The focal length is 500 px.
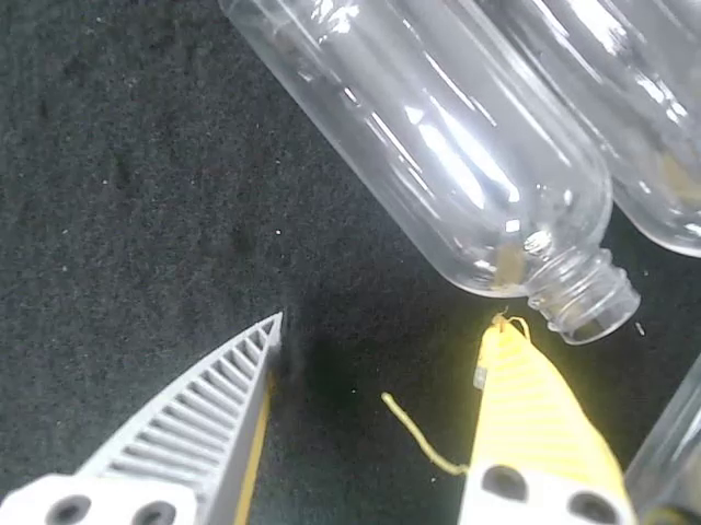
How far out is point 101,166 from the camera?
0.145 meters

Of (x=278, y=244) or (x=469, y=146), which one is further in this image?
(x=278, y=244)

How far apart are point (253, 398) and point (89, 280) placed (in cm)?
7.4

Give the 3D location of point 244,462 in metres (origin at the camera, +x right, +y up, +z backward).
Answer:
(-0.017, -0.038, -0.092)

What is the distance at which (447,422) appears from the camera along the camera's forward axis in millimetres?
132

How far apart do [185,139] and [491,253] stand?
0.297 feet

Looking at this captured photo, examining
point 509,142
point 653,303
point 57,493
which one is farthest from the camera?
point 653,303

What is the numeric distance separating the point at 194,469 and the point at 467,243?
7.2 centimetres

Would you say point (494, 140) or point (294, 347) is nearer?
point (494, 140)

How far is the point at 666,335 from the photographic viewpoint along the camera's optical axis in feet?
0.425

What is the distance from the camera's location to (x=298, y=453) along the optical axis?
0.440 ft

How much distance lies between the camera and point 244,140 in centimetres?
14.2

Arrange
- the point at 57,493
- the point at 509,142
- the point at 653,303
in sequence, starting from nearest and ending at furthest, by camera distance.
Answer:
1. the point at 57,493
2. the point at 509,142
3. the point at 653,303

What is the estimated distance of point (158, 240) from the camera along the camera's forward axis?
142mm

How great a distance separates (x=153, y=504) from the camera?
6.7 centimetres

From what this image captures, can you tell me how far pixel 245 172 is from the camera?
141 millimetres

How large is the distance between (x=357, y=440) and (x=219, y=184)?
80mm

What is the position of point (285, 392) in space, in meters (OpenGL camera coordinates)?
(-0.014, -0.037, -0.136)

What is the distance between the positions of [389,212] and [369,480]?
72 millimetres

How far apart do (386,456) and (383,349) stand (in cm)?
2.8

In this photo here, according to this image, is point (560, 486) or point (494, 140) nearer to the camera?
point (560, 486)

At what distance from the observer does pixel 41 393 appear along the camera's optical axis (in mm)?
141

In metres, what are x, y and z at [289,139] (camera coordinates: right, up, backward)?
(-0.014, 0.033, -0.141)
